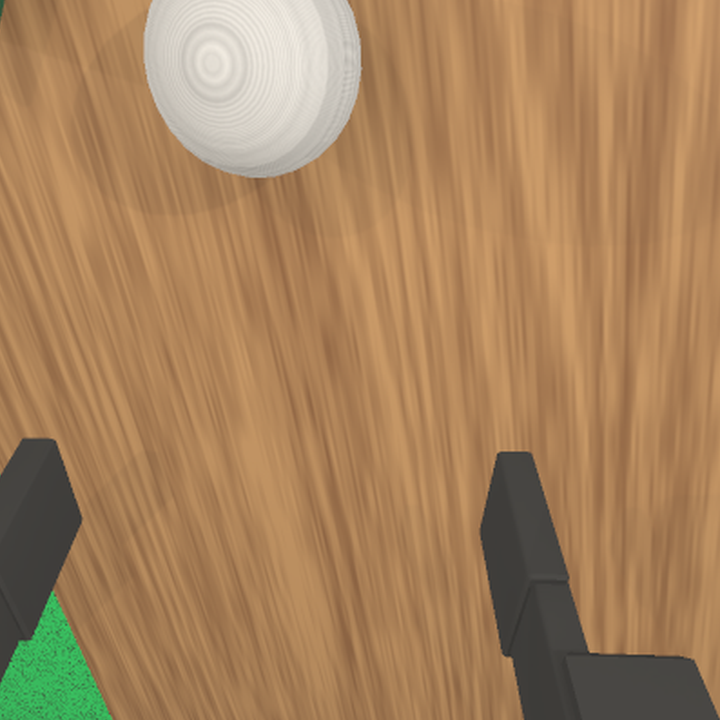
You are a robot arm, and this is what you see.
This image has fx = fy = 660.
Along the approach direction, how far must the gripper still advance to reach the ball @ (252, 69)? 3.4 inches
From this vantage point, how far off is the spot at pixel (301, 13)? 5.9 inches
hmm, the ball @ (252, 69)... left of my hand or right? Left
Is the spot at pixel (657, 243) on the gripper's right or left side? Right
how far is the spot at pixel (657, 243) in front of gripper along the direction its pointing 4.3 inches
